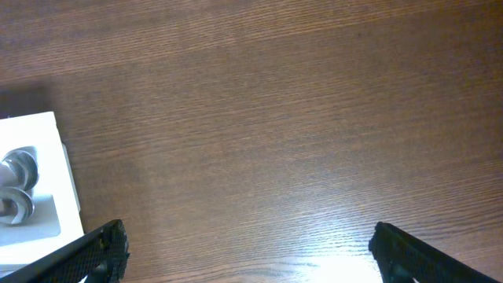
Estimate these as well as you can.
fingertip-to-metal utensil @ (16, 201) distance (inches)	10.9
